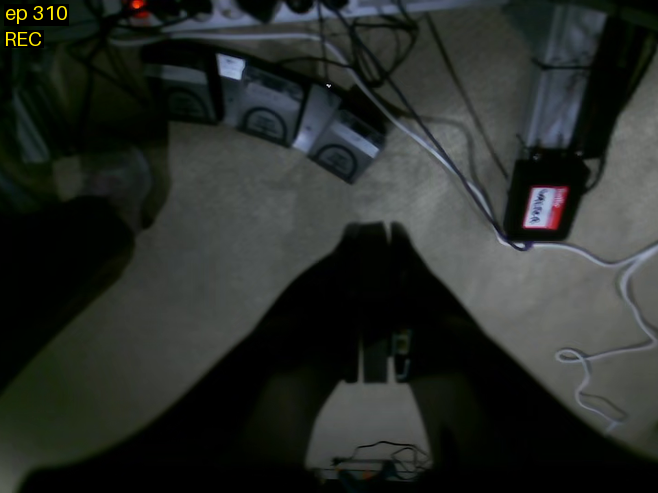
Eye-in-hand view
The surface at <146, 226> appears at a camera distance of 82.4 cm.
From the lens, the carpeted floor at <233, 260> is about 84.3 cm away.
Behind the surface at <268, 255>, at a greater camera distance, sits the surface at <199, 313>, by 16.9 cm.
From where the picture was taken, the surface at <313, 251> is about 78.0 cm away.
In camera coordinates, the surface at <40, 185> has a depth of 76.0 cm.
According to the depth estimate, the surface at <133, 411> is 139.8 cm from the camera.
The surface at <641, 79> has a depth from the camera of 46.6 cm.
